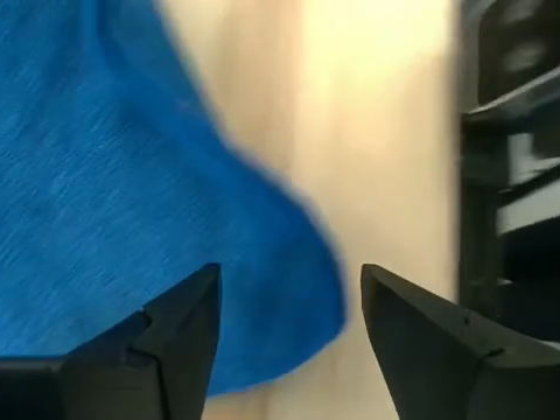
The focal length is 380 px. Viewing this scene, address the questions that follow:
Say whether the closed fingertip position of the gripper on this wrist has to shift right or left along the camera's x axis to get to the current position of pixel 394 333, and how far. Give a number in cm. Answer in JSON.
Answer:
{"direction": "right", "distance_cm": 2.2}

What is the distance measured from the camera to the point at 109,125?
12.2 centimetres

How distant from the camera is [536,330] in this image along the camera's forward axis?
0.475 feet

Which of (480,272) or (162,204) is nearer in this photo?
(162,204)

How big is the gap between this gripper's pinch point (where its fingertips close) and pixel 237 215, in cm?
3.1

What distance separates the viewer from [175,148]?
0.413 ft

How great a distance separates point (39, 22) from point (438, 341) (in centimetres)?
14.9

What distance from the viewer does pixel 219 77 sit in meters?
0.14

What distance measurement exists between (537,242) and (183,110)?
140mm

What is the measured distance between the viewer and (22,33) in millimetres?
120

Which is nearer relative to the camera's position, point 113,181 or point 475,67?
point 113,181

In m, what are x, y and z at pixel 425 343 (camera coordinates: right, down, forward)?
(0.028, 0.026, 0.074)

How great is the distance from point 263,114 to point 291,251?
0.165 feet

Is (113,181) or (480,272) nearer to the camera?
(113,181)

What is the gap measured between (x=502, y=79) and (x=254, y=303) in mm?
109

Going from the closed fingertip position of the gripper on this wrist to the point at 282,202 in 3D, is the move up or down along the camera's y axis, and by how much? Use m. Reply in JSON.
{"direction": "up", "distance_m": 0.023}

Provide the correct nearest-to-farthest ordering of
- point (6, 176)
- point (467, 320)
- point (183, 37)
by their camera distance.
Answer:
point (467, 320), point (6, 176), point (183, 37)

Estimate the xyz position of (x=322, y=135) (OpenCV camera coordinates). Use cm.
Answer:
(1.5, -2.7, 14.1)

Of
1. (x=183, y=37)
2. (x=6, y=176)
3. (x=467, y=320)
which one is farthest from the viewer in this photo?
(x=183, y=37)

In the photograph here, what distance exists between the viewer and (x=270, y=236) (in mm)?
128

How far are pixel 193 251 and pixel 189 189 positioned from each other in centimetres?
2.1

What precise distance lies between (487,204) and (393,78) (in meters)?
0.06

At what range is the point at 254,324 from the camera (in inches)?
4.79

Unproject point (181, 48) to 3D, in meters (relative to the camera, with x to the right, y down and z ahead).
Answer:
(-0.036, -0.058, 0.134)

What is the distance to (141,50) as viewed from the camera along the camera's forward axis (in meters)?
0.13

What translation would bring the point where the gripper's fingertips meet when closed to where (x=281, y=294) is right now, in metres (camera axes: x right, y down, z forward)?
(-0.003, 0.008, 0.016)

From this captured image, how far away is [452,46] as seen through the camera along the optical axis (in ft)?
0.53
